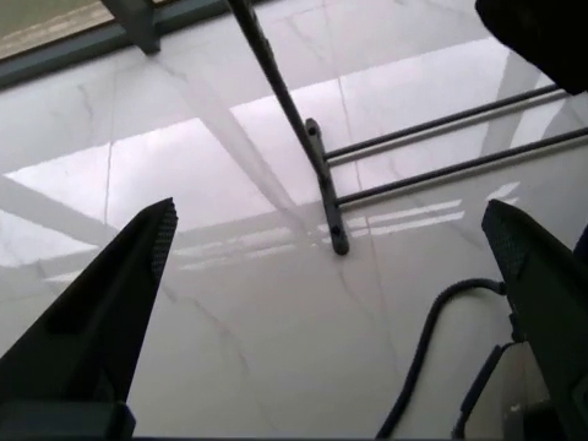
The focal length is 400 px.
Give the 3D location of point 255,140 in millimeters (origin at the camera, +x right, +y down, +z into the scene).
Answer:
(-118, -236, 1188)

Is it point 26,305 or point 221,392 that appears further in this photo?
point 26,305

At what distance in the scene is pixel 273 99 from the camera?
1213mm

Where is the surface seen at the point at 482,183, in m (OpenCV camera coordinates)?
(0.459, -0.091, 0.979)

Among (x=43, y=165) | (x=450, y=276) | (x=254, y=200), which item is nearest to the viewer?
(x=450, y=276)

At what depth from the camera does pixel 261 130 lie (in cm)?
119.5

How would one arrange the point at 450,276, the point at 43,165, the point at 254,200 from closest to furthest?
1. the point at 450,276
2. the point at 254,200
3. the point at 43,165

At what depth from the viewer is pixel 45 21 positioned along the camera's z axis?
1.370 metres

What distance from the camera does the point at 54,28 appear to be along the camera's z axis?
1401 millimetres

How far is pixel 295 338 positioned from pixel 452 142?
25.11 inches

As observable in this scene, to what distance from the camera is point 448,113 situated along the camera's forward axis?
106.6 cm

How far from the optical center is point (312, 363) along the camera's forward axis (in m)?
0.935

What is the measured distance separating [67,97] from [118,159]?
1.279 ft

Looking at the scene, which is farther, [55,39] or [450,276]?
[55,39]

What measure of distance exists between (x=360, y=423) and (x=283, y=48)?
42.97 inches

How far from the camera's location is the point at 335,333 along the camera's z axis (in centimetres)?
94.5

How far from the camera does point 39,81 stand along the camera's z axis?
4.937 ft

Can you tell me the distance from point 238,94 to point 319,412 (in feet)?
3.072

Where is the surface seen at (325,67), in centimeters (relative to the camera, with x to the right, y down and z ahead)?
(9.2, -46.2, 121.6)

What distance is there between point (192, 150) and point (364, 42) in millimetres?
618

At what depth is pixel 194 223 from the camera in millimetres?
1140

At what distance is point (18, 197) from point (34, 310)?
41.7 cm
